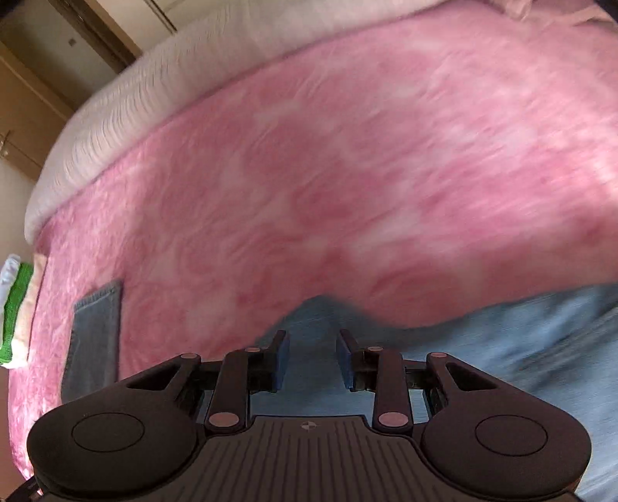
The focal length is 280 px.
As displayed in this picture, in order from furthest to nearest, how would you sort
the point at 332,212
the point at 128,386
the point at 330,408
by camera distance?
the point at 332,212 → the point at 330,408 → the point at 128,386

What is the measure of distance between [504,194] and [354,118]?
8.02 inches

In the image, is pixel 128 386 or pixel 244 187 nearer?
pixel 128 386

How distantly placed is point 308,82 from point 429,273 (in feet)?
1.195

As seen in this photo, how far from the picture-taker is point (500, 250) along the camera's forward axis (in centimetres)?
18.9

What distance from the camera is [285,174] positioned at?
12.81 inches

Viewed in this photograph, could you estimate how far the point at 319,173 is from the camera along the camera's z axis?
1.004 ft

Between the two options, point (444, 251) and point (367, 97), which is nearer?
point (444, 251)

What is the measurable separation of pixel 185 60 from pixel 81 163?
0.395 m

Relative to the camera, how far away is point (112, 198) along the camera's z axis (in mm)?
490

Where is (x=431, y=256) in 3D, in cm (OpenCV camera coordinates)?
(9.8, -0.7, 21.2)

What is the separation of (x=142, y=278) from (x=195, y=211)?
0.117 metres

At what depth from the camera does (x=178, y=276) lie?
32.0cm

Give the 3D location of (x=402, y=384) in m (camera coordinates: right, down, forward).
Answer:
(0.027, 0.033, 0.072)

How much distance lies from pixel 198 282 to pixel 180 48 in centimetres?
53.6

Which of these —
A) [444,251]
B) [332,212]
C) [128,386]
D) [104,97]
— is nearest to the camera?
[128,386]

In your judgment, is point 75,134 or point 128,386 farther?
point 75,134

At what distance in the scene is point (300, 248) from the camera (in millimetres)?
268

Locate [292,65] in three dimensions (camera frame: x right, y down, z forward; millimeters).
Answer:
(-26, -369, 440)

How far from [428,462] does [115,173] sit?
720 mm

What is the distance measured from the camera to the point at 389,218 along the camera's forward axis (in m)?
0.249

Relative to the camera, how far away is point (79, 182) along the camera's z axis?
597 millimetres

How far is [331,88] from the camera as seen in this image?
1.215 ft
